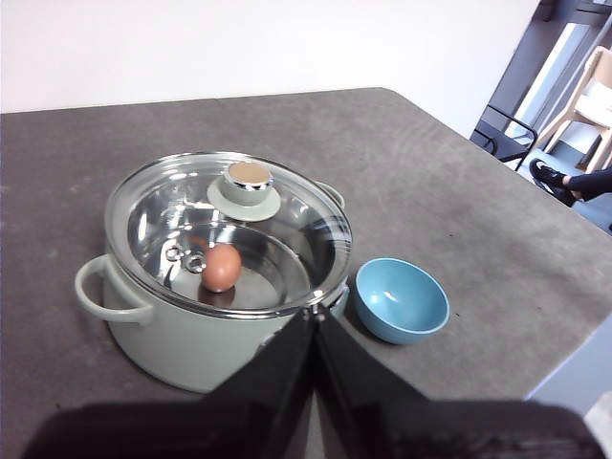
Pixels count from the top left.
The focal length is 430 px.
**If a grasp were aimed at the exact centre of this view, on which side of the gripper would the steamer be, right or left?**
left

**Suppose a laser rangefinder on the camera measures both. Which reflection returns sooner, the lid or the steamer?**
the steamer

**Because of the steamer, which side of the frame is the risky lane, left or right?**
left

**Relative to the brown egg at pixel (221, 267), does the gripper go toward or away from it when sliding slightly left in the camera's view?**
toward

